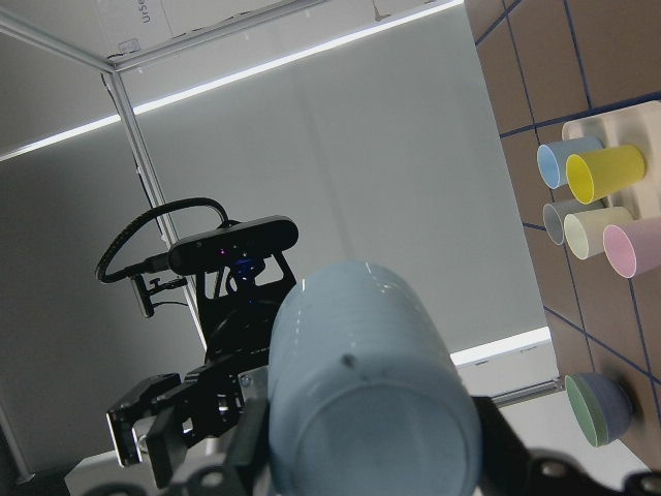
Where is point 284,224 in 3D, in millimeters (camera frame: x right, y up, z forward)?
(-34, 16, 335)

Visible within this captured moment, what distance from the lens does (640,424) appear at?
0.942 metres

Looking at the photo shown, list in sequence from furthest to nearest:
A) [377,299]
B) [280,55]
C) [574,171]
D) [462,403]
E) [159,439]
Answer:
[280,55], [574,171], [159,439], [377,299], [462,403]

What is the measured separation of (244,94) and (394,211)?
94.8 cm

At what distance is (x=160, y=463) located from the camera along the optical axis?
180mm

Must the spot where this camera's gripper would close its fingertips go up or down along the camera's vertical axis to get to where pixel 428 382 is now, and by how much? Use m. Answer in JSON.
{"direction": "up", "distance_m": 0.024}

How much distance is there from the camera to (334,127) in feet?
7.842

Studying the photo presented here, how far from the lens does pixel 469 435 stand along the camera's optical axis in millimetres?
123

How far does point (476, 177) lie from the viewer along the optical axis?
94.09 inches

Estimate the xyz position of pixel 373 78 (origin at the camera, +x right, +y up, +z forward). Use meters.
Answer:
(0.198, 0.827, 2.337)

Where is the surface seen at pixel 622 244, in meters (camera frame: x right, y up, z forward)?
(0.391, 0.005, 0.647)

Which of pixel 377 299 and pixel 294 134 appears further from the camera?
pixel 294 134

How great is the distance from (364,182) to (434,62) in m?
0.660

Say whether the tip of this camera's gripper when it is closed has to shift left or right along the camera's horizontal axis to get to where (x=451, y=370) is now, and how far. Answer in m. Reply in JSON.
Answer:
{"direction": "right", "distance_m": 0.021}

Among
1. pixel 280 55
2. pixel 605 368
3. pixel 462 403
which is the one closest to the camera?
pixel 462 403

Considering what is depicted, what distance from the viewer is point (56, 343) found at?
103.43 inches

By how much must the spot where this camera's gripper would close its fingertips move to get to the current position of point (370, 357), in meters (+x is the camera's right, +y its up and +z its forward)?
(-0.002, 0.030, -0.039)

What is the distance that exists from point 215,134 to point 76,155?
0.719m

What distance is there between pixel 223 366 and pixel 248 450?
13.2cm

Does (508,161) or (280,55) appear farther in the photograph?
(280,55)

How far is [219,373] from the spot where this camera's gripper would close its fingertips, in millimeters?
112

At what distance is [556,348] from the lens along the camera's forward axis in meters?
1.317

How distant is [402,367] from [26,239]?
2.923 m

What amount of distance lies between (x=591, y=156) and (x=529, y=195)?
1.635 ft

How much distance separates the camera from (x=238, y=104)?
7.865 ft

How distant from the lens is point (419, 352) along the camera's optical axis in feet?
0.417

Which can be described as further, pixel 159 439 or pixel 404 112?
pixel 404 112
